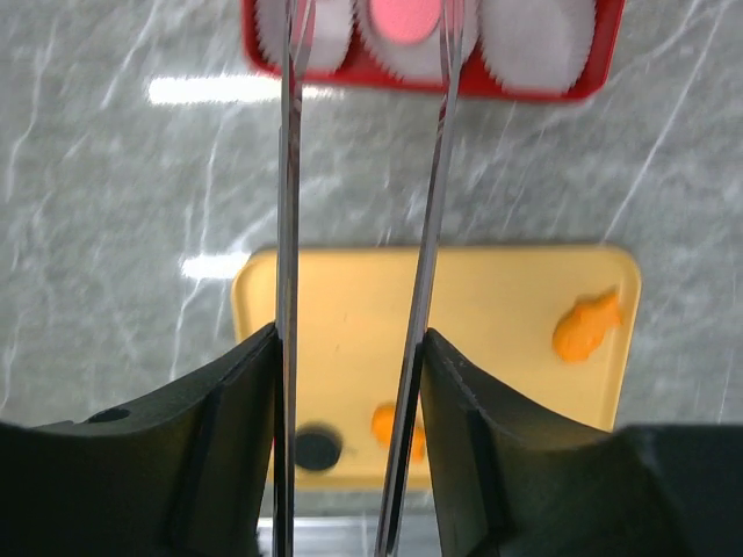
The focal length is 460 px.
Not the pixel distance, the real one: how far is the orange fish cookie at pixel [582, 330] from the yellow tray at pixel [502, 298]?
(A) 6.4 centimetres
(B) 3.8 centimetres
A
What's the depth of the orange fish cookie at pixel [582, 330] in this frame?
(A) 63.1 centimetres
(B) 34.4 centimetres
B
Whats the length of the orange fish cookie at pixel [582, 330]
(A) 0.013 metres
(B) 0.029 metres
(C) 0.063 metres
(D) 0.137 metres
C
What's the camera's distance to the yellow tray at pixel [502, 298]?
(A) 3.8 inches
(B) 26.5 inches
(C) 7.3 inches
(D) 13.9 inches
D
